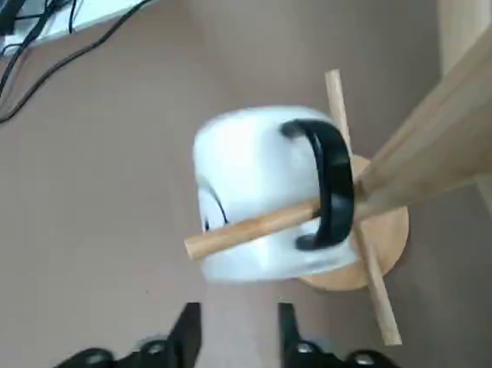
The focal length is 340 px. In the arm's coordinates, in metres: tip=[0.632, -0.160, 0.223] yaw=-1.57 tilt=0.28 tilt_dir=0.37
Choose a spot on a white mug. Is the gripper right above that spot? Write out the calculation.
White mug: at (253, 172)
Spot straight below the gripper: (273, 283)
Error right in the picture ≈ 0.009 m (measured parallel to the ground, though from here the point appears left of the landing spot)
Error up in the picture ≈ 0.065 m
Picture right, in the arm's axes = (cos(yaw), sin(yaw)) = (cos(-1.57), sin(-1.57)) = (0.001, -1.000)
Picture up, in the arm's axes = (-sin(yaw), cos(yaw)) = (1.000, 0.001)
Move = error right × picture right + error up × picture up = 0.009 × (0.001, -1.000) + 0.065 × (1.000, 0.001) = (0.065, -0.009) m
Target = tip + move = (0.632, -0.160) + (0.065, -0.009) = (0.697, -0.169) m
Distance to move = √(0.065² + (-0.009)²) = 0.066 m
Lined up (within 0.02 m)? 0.066 ≥ 0.02, so no
